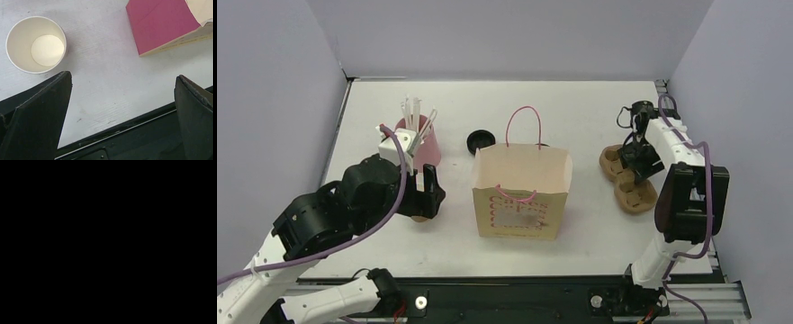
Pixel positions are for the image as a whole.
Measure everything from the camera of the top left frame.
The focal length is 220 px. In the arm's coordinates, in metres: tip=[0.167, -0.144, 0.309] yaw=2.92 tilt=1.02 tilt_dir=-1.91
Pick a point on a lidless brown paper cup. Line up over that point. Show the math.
Lidless brown paper cup: pixel (36, 45)
Where the gripper would land: (102, 79)
Offset right in the picture ≈ -0.124 m
Offset up in the picture ≈ 0.062 m
Picture right, in the arm's axes = (cos(yaw), sin(yaw)) = (cos(2.92), sin(2.92)) = (-0.976, 0.220)
Picture up, in the arm's axes = (-sin(yaw), cos(yaw)) = (-0.220, -0.976)
Move = offset right × picture right + offset up × picture up = -0.124 × (-0.976, 0.220) + 0.062 × (-0.220, -0.976) = (0.107, -0.088) m
Target = tip + move = (0.167, -0.144) + (0.107, -0.088) = (0.274, -0.232) m
Length of the move = √(0.107² + (-0.088)²) = 0.139 m
Already lined up (within 0.02 m)? 0.139 ≥ 0.02, so no
